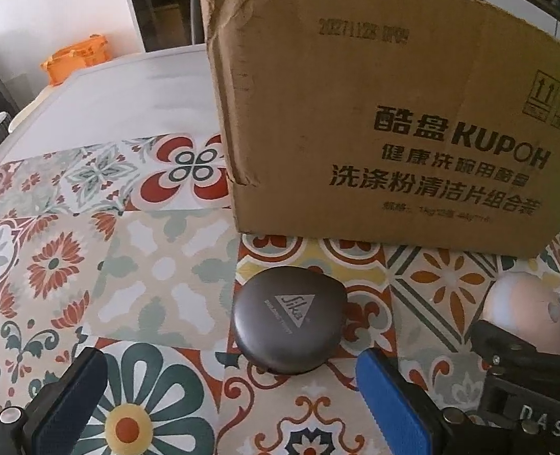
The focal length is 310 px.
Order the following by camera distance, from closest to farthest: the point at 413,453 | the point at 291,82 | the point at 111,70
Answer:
1. the point at 413,453
2. the point at 291,82
3. the point at 111,70

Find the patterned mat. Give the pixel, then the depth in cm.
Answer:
(154, 273), 18.1 cm

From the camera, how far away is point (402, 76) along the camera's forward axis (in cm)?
10.7

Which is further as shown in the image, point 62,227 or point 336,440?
point 62,227

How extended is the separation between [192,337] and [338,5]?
168mm

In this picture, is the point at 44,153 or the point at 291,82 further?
the point at 44,153

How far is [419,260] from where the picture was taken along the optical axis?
7.47 inches

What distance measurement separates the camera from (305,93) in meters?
0.118

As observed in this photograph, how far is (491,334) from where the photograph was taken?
0.128 meters

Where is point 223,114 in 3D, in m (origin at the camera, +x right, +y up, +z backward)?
(-0.023, 0.050, -0.130)

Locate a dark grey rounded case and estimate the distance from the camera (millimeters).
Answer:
(289,319), 135 millimeters

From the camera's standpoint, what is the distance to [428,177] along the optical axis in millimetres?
144

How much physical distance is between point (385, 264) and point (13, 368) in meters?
0.252

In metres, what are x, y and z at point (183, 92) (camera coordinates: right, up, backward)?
(-0.110, 0.165, -0.340)

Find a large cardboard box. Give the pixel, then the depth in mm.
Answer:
[389, 95], 114 mm

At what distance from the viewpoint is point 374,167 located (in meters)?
0.144

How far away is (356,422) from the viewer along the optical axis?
129 millimetres

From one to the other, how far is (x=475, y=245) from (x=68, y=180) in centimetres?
33.9

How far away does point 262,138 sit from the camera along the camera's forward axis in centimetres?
13.7

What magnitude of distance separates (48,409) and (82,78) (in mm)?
569
